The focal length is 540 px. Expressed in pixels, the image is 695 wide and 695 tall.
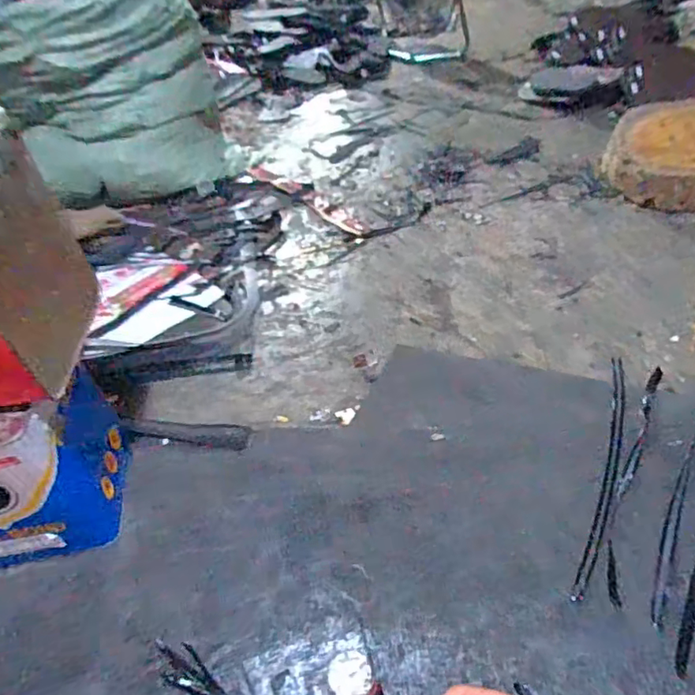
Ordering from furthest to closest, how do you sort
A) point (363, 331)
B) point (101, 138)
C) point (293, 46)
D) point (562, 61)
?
point (293, 46)
point (562, 61)
point (101, 138)
point (363, 331)

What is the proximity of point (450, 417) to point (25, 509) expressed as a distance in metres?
0.652

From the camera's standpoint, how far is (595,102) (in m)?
1.621

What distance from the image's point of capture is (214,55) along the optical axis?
220.0cm

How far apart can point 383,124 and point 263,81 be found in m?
0.582

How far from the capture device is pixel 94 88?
4.691 ft

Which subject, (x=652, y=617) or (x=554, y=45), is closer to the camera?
(x=652, y=617)

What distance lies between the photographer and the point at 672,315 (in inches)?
40.52

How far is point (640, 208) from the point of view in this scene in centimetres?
130.3

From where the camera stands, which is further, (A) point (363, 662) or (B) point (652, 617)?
(B) point (652, 617)

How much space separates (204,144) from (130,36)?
281mm

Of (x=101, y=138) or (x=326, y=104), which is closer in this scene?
(x=101, y=138)

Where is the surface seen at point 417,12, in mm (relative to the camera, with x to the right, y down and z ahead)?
(283, -1275, 2396)

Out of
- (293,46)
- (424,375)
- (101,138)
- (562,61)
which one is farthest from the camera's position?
(293,46)

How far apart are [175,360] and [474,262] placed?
67.8 cm

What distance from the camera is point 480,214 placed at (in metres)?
1.420

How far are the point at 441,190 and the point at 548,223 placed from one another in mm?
323

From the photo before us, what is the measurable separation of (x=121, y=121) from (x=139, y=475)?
3.222 feet

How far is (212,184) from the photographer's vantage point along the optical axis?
1602mm

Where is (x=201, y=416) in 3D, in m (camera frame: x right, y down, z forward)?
(-0.253, 0.127, 0.948)

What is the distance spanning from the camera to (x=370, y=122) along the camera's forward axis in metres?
1.821

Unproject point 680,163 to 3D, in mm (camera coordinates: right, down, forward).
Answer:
(761, -402, 1311)

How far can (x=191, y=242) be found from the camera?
55.71 inches
